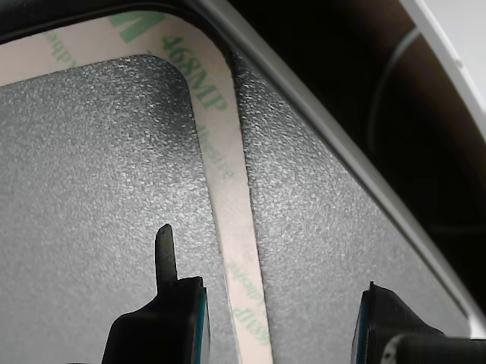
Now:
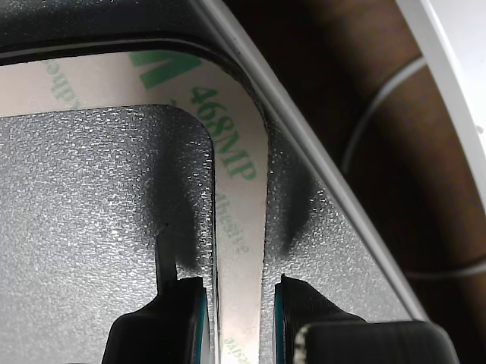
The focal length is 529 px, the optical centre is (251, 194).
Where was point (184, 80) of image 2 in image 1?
[154, 32]
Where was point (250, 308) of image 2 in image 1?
[245, 231]
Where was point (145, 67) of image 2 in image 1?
[122, 26]
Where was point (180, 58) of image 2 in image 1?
[149, 16]
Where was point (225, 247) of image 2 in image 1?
[213, 173]
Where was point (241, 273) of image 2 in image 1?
[231, 196]
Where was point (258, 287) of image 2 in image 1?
[248, 209]
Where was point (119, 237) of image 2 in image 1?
[127, 178]
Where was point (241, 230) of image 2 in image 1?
[223, 156]
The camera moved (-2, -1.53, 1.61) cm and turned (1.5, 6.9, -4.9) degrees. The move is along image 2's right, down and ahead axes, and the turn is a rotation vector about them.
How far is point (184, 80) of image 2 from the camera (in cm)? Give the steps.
Match in image 1: (154, 32)
Lens distortion: too large to triangulate
Depth: about 9.6 cm
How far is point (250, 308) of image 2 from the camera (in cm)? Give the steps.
Match in image 1: (245, 231)
Lens distortion: small
Corrected for the turn = (245, 231) rotated by (-1.5, -6.9, 4.9) degrees = (177, 242)
Shift in x = 177 - 250 = -73 px
Pixels from centre = 177 - 251 = -74 px
Depth = (focal length * move right - pixels from centre * move ahead) / shift = (529 * (-2) - (-74) * 1.61) / (-73) = (-1058 - (-119.14)) / (-73) = -938.86 / (-73) = 12.9 cm
